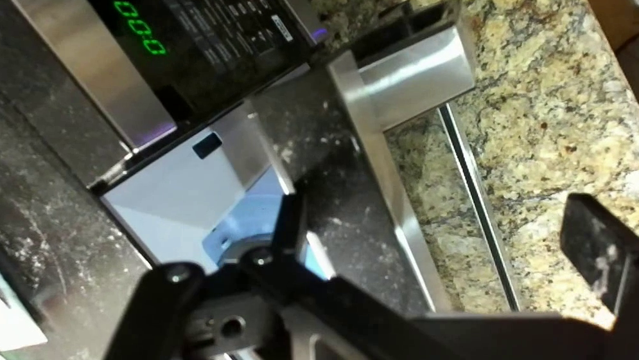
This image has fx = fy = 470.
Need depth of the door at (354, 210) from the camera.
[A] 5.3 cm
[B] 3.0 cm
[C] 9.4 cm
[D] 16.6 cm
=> D
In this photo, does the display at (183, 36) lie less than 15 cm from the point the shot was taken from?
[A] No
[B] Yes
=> A
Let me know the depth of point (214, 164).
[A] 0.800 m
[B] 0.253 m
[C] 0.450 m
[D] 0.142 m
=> B
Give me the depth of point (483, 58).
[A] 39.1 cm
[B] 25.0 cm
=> A
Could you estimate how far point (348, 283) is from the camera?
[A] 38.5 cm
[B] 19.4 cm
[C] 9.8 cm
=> C
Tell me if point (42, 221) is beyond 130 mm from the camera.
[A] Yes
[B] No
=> A
